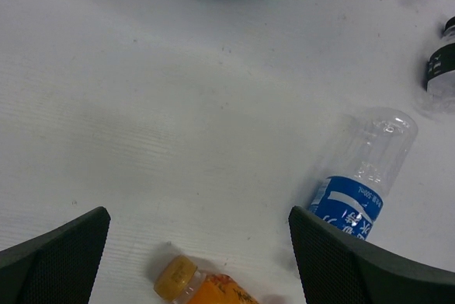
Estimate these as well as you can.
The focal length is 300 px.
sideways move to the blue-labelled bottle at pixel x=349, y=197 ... 6 in to the right.
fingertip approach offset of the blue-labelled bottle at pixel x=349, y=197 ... 4 in.
